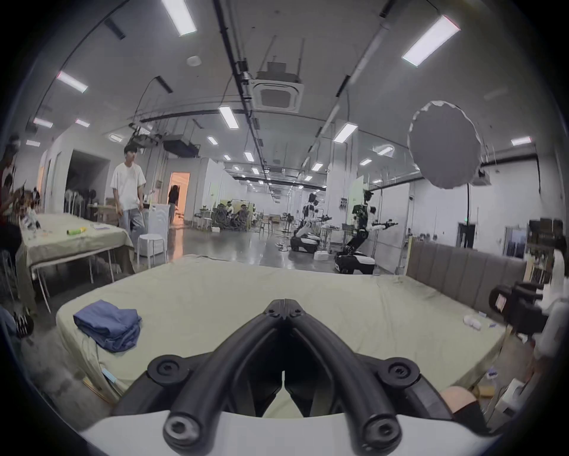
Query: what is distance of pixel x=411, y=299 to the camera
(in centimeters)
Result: 76.8 centimeters
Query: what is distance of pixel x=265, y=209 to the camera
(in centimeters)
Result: 815.4 centimeters
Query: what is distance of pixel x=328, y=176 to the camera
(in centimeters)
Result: 643.4 centimeters
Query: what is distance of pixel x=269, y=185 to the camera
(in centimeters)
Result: 809.1 centimeters
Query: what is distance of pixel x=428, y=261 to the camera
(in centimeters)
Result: 101.6 centimeters
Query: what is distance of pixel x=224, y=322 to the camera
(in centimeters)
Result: 50.3 centimeters
